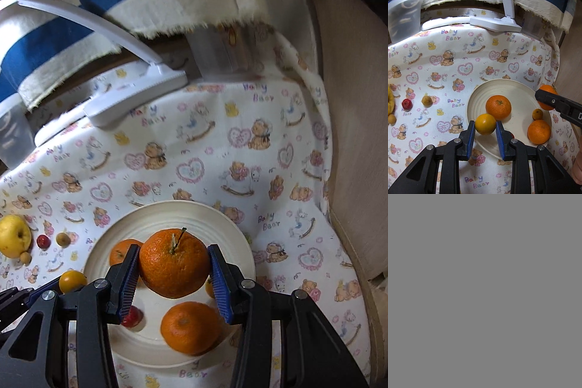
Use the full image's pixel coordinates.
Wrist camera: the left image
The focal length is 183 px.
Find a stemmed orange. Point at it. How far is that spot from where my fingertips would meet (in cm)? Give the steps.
Where the fingertips would meet: at (175, 251), depth ≈ 12.9 cm
Stemmed orange: at (174, 263), depth ≈ 9.6 cm
Ahead = object depth - fingertip depth = 9.6 - 12.9 = -3.3 cm
Right of the fingertips ≈ -0.1 cm
Down from the fingertips ≈ -0.3 cm
Distance = sqrt(ahead^2 + right^2 + down^2) = sqrt((-3.3)^2 + (-0.1)^2 + (-0.3)^2) = 3.3 cm
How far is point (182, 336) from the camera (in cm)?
11.3
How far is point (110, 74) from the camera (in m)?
0.233
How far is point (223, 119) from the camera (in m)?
0.189
